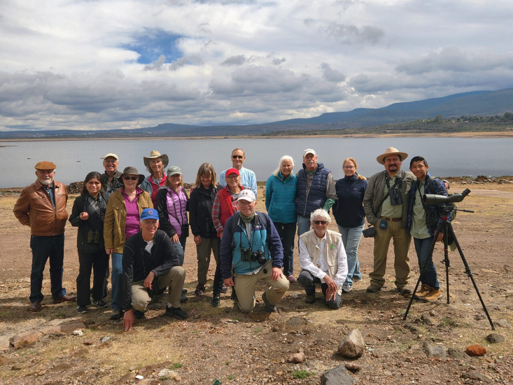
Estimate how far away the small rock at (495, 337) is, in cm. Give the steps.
Edges: (485, 338), (504, 338)
Physical size ≈ 21.6 cm
Size in pixels = 504 - 485 = 19 px
Focal length ≈ 370 px
Distance = focal length · physical size / size in pixels = 370 · 21.6 / 19 = 420.6 cm
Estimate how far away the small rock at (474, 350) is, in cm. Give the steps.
Edges: (465, 351), (486, 351)
Physical size ≈ 22.9 cm
Size in pixels = 486 - 465 = 21 px
Distance = focal length · physical size / size in pixels = 370 · 22.9 / 21 = 403.5 cm
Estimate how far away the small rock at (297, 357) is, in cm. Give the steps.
Edges: (286, 360), (304, 356)
Physical size ≈ 19.6 cm
Size in pixels = √((304 - 286)² + (360 - 356)²) = 18 px
Distance = focal length · physical size / size in pixels = 370 · 19.6 / 18 = 402.9 cm
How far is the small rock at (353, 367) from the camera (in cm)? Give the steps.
Edges: (344, 363), (360, 370)
Physical size ≈ 17.4 cm
Size in pixels = √((360 - 344)² + (370 - 363)²) = 17 px
Distance = focal length · physical size / size in pixels = 370 · 17.4 / 17 = 378.7 cm
